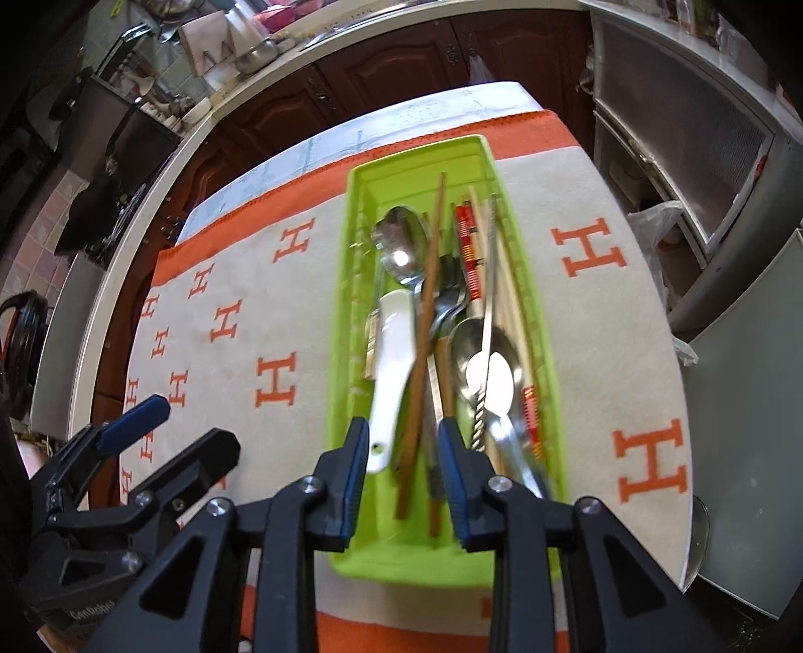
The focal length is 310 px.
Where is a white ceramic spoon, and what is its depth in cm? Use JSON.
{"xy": [389, 362], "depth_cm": 18.8}
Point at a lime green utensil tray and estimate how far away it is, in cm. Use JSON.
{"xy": [362, 211], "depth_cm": 22.4}
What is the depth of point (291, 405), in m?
0.217
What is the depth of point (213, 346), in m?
0.276
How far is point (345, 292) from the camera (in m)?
0.183
